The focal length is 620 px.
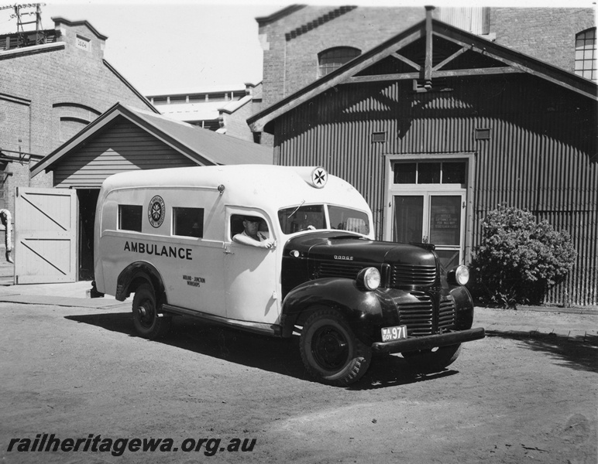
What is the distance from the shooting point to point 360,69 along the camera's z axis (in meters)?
13.6

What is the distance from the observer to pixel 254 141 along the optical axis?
33.0 metres

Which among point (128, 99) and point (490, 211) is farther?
point (128, 99)

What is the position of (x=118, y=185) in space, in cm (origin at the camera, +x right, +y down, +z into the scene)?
(-288, -74, 1000)

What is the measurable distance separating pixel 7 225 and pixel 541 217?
743 inches

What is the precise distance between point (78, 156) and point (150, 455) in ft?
45.8

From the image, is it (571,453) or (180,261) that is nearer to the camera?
(571,453)

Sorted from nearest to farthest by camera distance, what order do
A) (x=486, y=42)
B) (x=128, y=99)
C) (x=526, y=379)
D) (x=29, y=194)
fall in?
(x=526, y=379)
(x=486, y=42)
(x=29, y=194)
(x=128, y=99)

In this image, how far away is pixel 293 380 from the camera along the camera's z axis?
6863mm

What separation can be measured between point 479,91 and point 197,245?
7.51 meters

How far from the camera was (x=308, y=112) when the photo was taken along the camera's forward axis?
14430 mm

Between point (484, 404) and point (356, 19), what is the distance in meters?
16.0

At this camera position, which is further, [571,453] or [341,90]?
[341,90]

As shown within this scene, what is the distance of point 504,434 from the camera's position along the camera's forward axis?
505cm

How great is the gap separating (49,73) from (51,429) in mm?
23451

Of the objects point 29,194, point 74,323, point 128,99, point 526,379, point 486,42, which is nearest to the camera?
point 526,379

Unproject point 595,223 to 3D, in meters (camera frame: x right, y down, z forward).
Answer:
(5.77, -0.17, 12.16)

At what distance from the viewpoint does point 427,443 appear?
15.7 feet

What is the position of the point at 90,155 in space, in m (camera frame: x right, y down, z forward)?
(-5.65, -2.06, 16.91)

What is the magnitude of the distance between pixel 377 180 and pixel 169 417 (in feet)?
30.5

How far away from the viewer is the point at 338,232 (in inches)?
318

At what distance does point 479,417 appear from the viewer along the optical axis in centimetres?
552

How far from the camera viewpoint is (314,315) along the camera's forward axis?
22.2 ft
